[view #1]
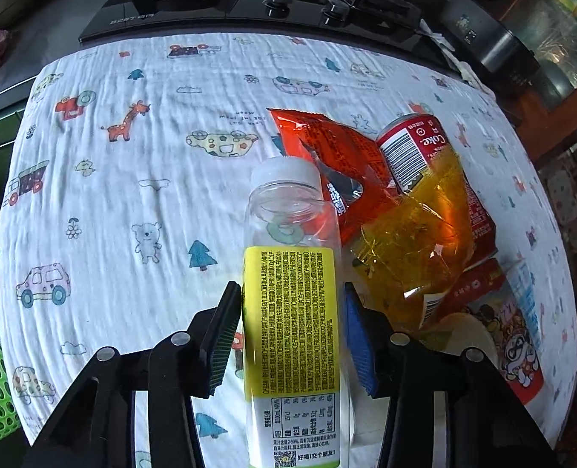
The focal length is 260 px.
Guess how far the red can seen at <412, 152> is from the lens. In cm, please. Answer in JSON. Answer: {"value_cm": 15.0}
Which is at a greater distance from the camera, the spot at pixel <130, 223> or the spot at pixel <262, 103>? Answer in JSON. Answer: {"value": "spot at pixel <262, 103>"}
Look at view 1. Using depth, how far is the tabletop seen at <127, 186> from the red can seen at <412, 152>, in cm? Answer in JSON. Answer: {"value_cm": 18.9}
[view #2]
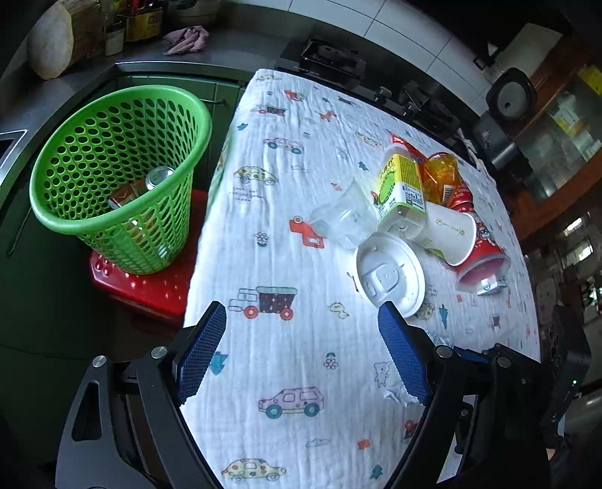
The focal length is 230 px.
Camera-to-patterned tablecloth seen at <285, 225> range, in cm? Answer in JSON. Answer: {"value_cm": 22.8}
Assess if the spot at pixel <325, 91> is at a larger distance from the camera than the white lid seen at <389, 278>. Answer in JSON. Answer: {"value": true}
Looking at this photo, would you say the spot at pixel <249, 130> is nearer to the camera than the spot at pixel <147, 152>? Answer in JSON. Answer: {"value": true}
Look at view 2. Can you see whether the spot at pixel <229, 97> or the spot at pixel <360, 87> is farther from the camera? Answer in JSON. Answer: {"value": "spot at pixel <360, 87>"}
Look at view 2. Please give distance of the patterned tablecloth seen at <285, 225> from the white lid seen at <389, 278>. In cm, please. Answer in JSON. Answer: {"value_cm": 12.2}
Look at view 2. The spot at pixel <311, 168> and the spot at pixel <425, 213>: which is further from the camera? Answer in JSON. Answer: {"value": "spot at pixel <311, 168>"}
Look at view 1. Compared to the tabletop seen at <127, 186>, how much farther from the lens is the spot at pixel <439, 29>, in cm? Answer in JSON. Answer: {"value_cm": 33.6}
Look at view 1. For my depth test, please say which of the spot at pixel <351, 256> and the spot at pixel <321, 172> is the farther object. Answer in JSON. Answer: {"value": "spot at pixel <351, 256>"}
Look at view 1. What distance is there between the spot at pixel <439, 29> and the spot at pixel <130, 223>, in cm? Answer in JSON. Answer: {"value_cm": 85.9}
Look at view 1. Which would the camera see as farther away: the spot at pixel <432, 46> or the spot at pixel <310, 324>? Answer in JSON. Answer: {"value": "spot at pixel <432, 46>"}
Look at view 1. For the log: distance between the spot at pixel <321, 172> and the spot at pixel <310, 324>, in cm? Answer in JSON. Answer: {"value_cm": 8.2}
